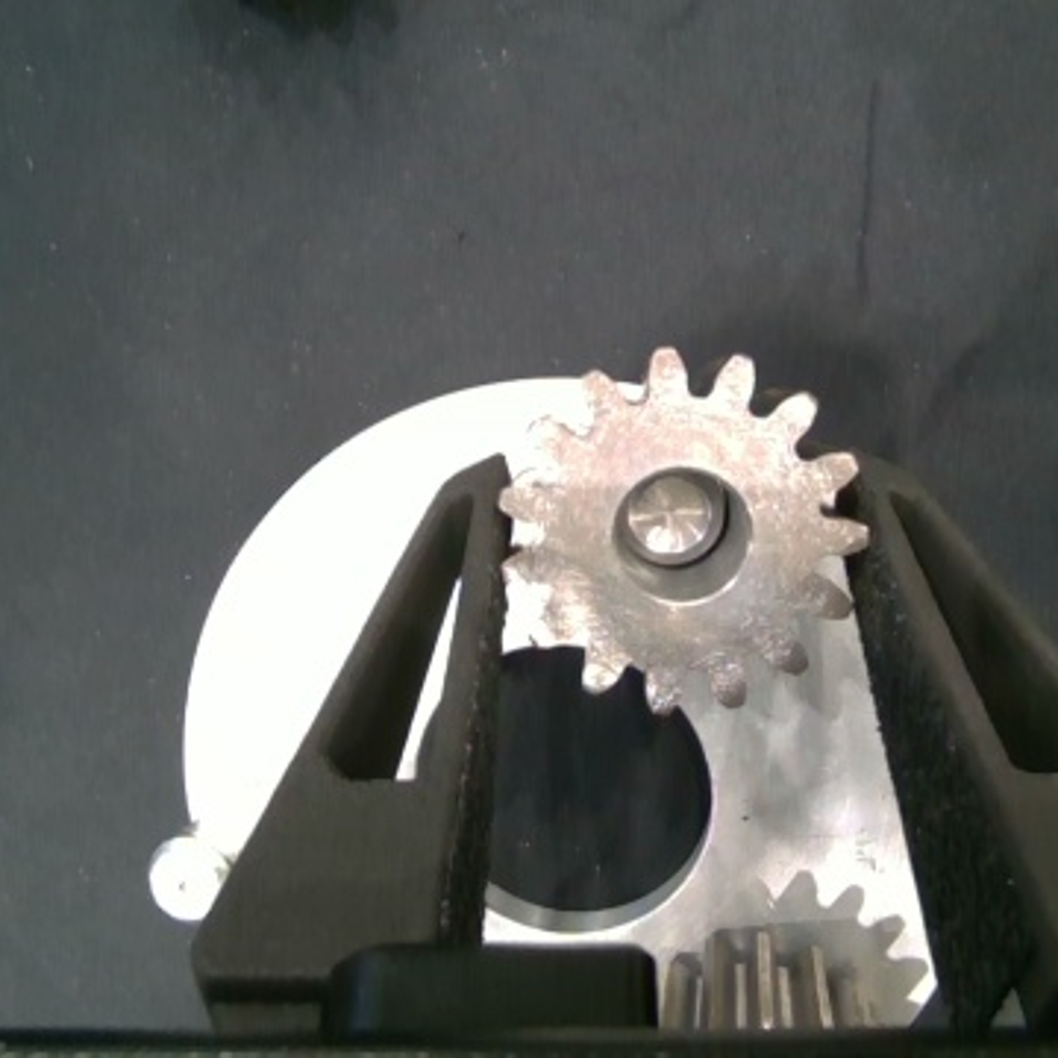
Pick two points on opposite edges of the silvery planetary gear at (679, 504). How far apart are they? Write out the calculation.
True span ≈ 3.7 cm
Opposite edges: (662, 351), (698, 672)
Span in the image = sqrt((698 - 662)^2 + (672 - 351)^2) = 323 px
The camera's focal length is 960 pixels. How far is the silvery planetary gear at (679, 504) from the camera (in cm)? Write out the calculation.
Distance from the camera = focal length * true span / span in the image = 960 * 3.7 / 323 = 11.0 cm
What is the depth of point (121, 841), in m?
0.183
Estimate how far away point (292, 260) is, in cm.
16.5
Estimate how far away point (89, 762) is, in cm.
18.3
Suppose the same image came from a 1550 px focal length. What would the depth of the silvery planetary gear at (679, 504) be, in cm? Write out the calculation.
Distance from the camera = focal length * true span / span in the image = 1550 * 3.7 / 323 = 17.8 cm
